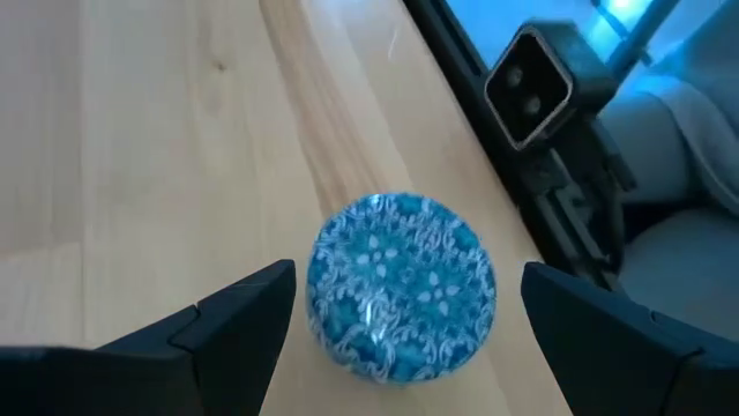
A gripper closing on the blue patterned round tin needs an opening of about 5.8 cm.
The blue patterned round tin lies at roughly 11.1 cm from the camera.
